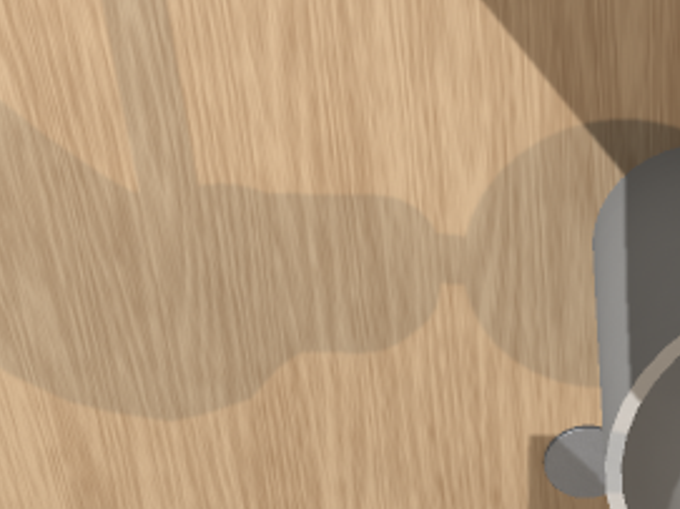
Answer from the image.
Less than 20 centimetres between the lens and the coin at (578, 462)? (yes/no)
no

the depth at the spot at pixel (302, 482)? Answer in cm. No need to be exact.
34 centimetres

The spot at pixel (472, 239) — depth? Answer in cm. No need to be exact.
30 centimetres

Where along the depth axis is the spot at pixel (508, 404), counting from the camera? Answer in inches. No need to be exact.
13 inches

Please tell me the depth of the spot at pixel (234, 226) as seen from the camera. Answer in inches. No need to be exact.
12 inches

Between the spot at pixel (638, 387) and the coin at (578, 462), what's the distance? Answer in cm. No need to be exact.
14 centimetres

